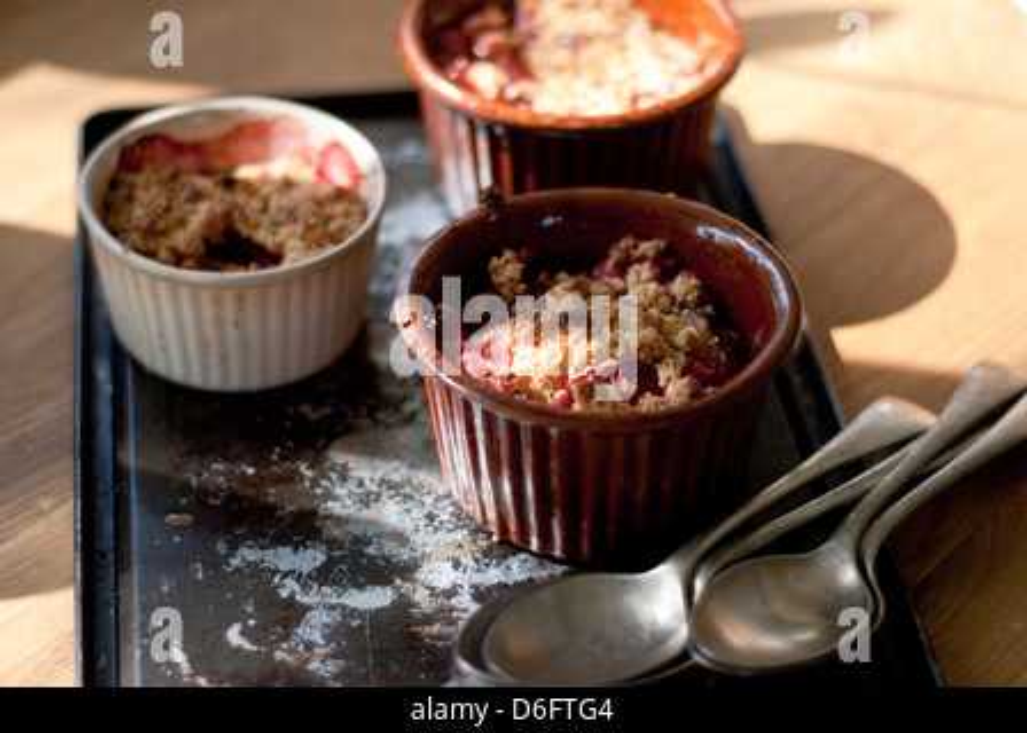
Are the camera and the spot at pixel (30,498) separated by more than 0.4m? Yes
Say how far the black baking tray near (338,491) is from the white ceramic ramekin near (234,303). ~0.060m
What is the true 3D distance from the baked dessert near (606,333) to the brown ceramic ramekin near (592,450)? ~0.038m
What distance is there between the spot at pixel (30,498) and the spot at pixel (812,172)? ~0.272m
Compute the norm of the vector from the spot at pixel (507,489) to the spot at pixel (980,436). ~0.125m
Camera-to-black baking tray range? ~0.509m
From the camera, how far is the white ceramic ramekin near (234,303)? ~0.522m
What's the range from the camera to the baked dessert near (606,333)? ~0.489m
